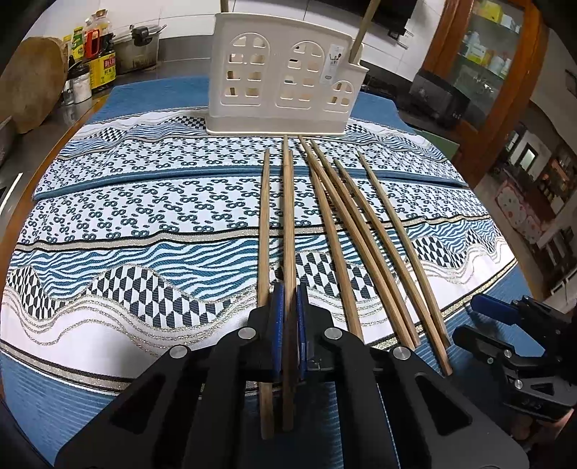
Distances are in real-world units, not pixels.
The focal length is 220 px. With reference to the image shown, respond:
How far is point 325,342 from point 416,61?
63.67 inches

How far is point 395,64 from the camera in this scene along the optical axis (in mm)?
939

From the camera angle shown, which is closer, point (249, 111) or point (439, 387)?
point (439, 387)

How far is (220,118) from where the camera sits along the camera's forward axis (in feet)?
0.708

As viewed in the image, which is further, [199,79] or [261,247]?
[199,79]

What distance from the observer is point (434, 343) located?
0.418ft

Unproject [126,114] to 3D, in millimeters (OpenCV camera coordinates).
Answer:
(-252, -182, 235)

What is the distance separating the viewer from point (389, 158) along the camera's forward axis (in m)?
0.274

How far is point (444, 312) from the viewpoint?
0.489 ft

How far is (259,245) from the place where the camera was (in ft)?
0.488

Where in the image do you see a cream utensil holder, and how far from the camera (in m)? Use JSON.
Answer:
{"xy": [281, 76], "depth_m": 0.193}

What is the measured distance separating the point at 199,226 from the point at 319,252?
8.9cm

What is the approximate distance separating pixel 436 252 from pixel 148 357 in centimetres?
25.1

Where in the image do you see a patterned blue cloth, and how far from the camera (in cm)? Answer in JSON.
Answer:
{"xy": [144, 224], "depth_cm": 14.0}

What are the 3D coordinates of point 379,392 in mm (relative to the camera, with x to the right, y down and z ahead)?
(27, 48, 51)

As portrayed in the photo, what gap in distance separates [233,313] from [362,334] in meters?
0.079

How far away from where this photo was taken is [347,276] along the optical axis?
0.146 meters

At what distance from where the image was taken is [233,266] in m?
0.138

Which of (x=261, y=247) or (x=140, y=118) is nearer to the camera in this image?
(x=261, y=247)
